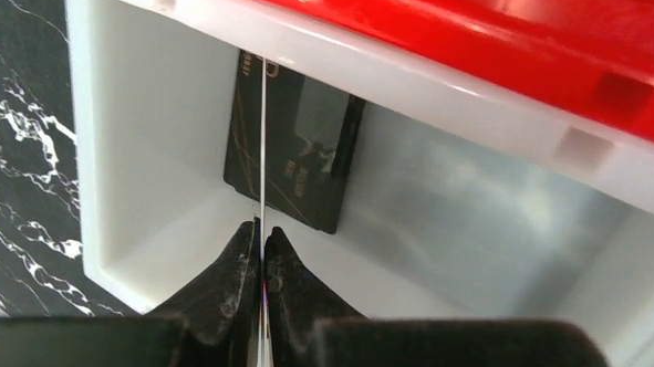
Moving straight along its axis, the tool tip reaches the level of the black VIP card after 55 mm.
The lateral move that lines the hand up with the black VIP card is 19 mm to the right.
